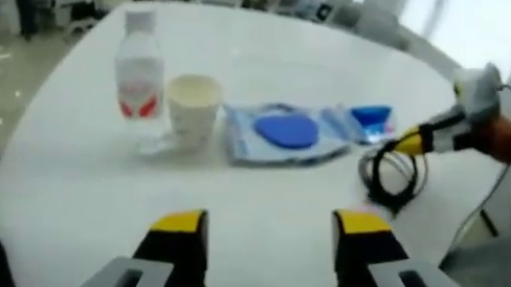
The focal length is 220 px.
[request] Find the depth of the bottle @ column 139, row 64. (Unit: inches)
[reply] roughly 6.9 inches
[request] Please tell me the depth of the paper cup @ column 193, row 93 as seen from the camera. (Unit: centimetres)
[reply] roughly 24.8 centimetres
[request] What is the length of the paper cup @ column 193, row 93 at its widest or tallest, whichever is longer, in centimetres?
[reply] roughly 9.2 centimetres
